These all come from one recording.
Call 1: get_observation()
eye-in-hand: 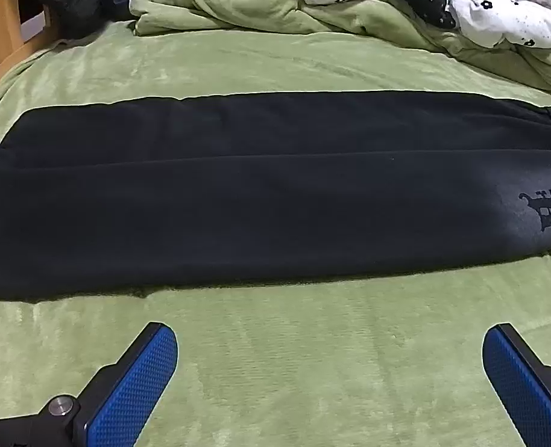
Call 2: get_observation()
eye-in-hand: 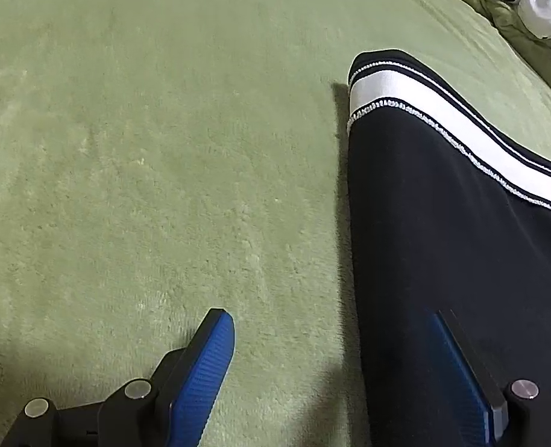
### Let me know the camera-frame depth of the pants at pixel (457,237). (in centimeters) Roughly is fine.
19

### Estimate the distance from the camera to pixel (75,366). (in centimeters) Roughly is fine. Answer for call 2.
11

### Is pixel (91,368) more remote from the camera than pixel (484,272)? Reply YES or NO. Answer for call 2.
NO.

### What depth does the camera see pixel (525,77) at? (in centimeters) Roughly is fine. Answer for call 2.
54

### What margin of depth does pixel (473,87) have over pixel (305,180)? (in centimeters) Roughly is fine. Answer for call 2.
18

